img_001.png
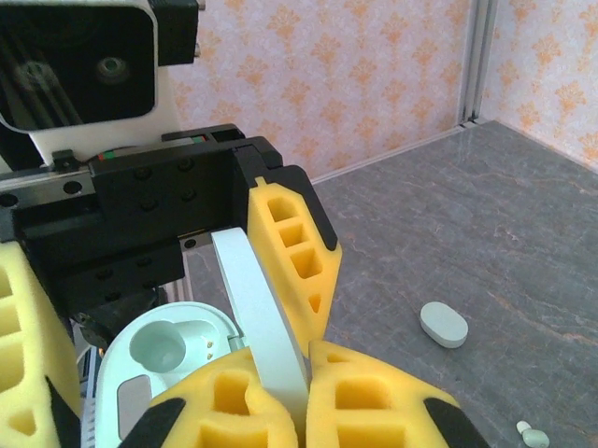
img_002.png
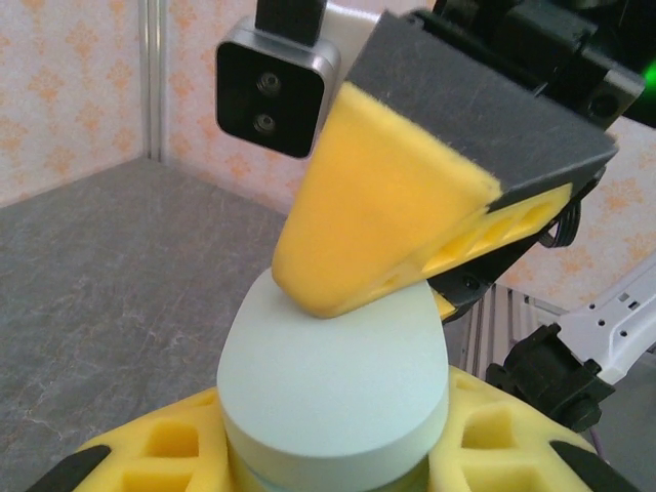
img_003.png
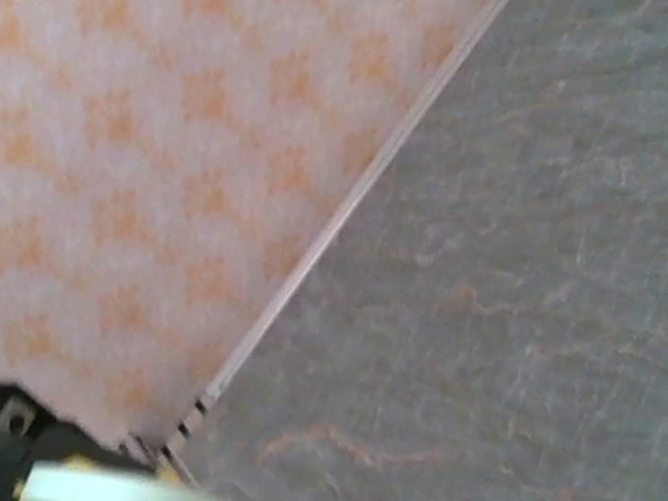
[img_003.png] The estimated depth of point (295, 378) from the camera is 65.0 centimetres.
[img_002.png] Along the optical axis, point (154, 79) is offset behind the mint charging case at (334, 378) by 71.3 centimetres.
